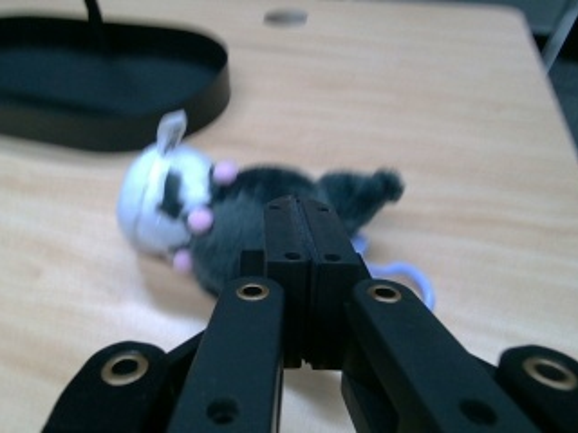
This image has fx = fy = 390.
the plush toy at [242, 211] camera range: 15.6 centimeters
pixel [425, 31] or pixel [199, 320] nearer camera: pixel [199, 320]
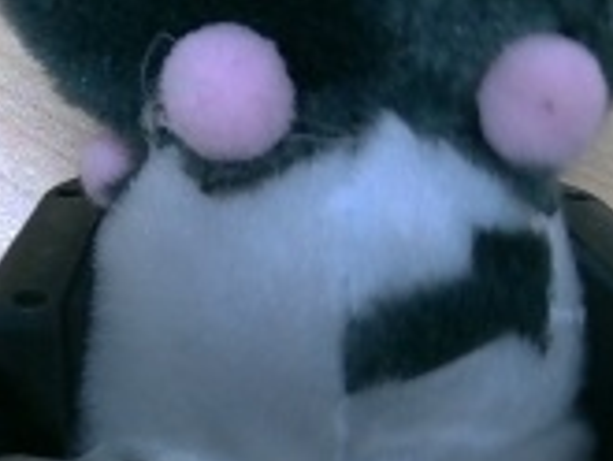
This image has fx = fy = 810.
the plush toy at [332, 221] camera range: 6.6 centimeters
